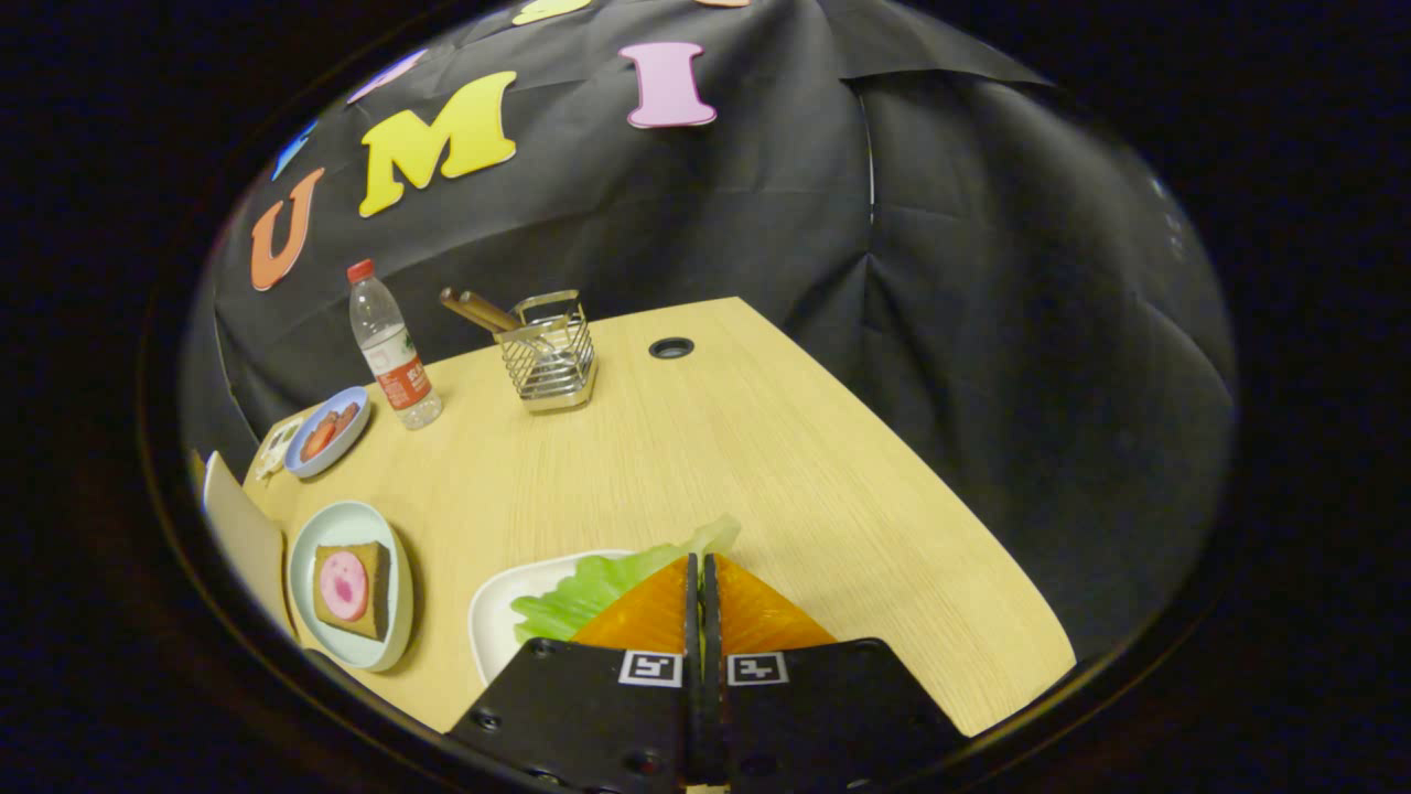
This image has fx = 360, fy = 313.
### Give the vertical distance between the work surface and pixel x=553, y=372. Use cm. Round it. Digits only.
4

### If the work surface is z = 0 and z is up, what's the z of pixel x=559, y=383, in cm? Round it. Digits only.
3

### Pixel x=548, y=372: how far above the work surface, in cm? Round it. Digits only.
4

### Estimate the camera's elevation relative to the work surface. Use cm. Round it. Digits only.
20

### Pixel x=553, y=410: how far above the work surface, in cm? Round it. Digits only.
0

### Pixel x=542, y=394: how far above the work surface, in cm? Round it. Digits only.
2

